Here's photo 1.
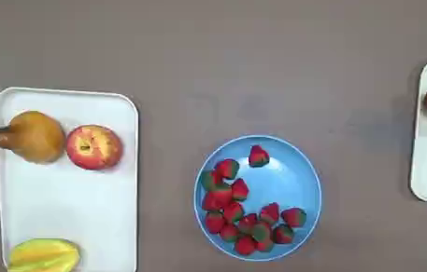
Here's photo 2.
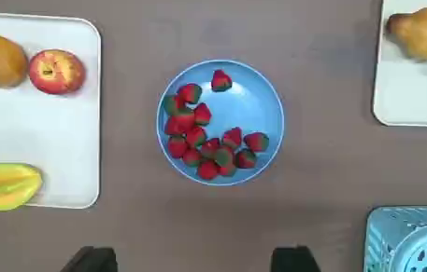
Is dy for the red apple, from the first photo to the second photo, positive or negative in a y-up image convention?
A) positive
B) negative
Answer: A
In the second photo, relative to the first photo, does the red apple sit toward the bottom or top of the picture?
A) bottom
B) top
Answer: B
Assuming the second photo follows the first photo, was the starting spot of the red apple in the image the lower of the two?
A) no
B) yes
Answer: B
